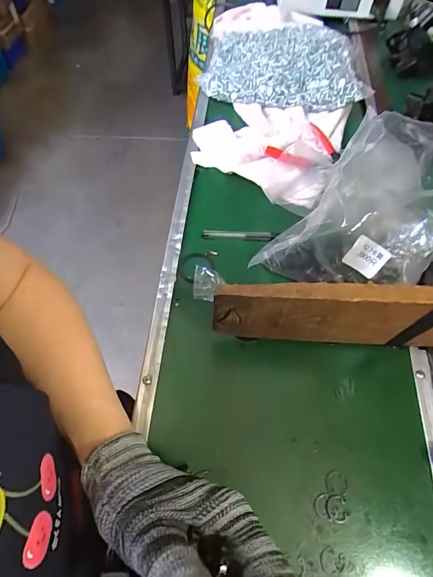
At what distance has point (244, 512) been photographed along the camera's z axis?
0.197 meters

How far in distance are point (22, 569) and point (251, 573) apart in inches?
4.64

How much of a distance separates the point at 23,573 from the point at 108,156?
1.545 m

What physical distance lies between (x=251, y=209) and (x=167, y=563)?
34.8cm

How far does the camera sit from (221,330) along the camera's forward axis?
336 mm

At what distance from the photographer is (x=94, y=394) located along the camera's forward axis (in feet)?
0.853

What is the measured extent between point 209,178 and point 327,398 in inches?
16.73

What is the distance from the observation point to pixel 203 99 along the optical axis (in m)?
0.510

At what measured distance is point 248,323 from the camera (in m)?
0.316

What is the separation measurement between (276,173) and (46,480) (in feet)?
1.261

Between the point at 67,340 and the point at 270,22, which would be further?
the point at 270,22

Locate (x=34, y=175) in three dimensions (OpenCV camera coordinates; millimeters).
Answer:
(-733, -457, 1429)

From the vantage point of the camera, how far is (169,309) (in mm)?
369

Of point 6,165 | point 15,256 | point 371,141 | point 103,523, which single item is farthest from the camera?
point 6,165

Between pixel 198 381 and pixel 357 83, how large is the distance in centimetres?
50.0

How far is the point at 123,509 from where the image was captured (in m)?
0.185

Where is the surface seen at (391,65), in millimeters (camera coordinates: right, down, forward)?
(254, -324, 514)

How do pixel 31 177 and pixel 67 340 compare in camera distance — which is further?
pixel 31 177

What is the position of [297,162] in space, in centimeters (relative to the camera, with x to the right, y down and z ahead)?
(9.7, -15.1, 42.3)

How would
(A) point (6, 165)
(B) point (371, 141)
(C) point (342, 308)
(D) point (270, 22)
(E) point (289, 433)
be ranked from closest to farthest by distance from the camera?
1. (B) point (371, 141)
2. (C) point (342, 308)
3. (D) point (270, 22)
4. (E) point (289, 433)
5. (A) point (6, 165)

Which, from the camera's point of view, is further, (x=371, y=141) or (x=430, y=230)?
(x=430, y=230)

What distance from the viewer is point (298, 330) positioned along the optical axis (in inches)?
12.74

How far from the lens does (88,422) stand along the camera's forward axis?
24.8 cm
